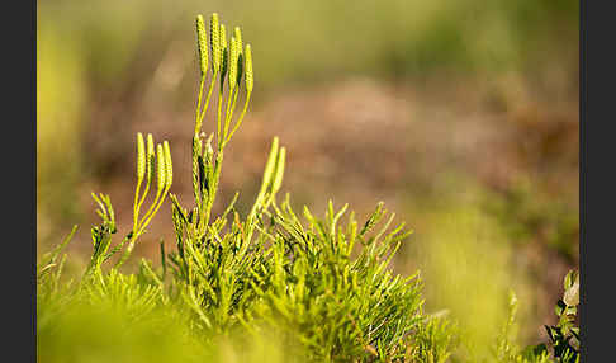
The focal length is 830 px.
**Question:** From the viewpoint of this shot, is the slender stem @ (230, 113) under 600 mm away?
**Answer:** Yep

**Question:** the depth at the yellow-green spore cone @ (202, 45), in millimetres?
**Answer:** 305 mm

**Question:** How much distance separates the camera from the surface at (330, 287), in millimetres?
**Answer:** 299 mm

